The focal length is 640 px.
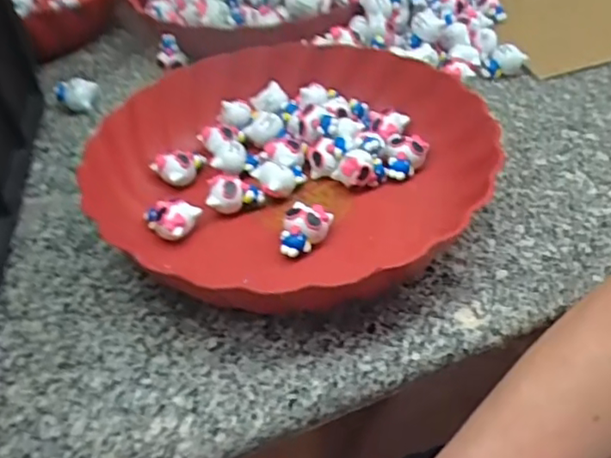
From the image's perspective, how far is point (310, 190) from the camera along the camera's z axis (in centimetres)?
42.0

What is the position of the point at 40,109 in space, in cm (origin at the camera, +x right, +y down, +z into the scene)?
(-21.6, -9.7, 51.8)

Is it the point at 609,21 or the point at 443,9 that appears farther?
the point at 609,21

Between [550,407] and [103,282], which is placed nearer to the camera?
[550,407]

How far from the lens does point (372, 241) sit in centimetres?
38.0

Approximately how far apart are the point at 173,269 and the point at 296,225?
0.076 meters

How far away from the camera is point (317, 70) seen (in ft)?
1.547

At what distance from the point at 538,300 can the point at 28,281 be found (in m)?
0.291

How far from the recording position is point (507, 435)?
30.3cm

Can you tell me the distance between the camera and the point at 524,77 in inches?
20.11

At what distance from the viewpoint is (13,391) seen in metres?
0.319

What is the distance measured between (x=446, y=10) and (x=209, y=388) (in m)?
0.374

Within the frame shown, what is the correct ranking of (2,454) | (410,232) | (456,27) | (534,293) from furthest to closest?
1. (456,27)
2. (410,232)
3. (534,293)
4. (2,454)

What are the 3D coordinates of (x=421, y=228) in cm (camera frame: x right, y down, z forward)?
(6.9, 0.0, 38.2)

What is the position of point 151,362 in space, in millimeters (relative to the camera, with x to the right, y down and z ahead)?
(-79, 68, 328)

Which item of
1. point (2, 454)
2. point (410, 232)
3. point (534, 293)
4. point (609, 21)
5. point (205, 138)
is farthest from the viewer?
point (609, 21)

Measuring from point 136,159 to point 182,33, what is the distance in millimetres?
162

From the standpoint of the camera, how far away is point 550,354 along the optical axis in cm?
31.1

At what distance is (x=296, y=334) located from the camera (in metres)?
0.334

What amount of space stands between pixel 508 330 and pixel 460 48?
270 mm

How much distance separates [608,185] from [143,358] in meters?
0.303

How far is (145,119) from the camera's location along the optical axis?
44.1 cm

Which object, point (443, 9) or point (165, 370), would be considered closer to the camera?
point (165, 370)
